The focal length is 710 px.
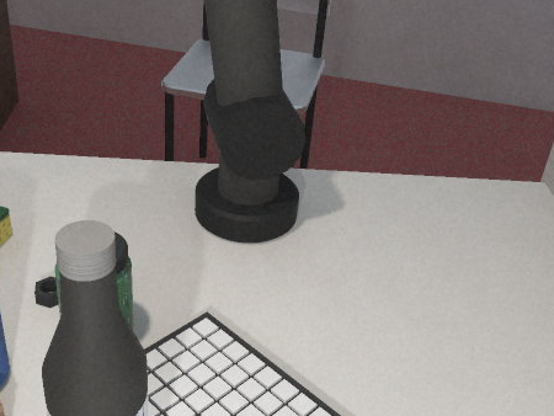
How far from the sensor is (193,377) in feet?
1.89

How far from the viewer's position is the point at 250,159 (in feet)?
2.31

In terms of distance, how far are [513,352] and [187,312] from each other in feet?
0.98

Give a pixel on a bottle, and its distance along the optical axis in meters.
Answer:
[95, 372], 0.389 meters

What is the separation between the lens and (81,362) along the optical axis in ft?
1.27

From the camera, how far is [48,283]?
2.172ft

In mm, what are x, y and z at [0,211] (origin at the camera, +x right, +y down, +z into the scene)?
(-275, 3, 709)

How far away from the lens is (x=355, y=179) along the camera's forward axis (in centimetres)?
88.3

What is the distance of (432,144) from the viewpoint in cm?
289.5

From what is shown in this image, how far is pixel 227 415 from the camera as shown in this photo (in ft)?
1.79

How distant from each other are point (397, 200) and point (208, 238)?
238mm

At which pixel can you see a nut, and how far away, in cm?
[44,294], 64.4 cm

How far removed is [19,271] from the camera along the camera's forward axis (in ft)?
2.26

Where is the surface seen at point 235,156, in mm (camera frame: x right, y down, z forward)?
(-40, -50, 698)
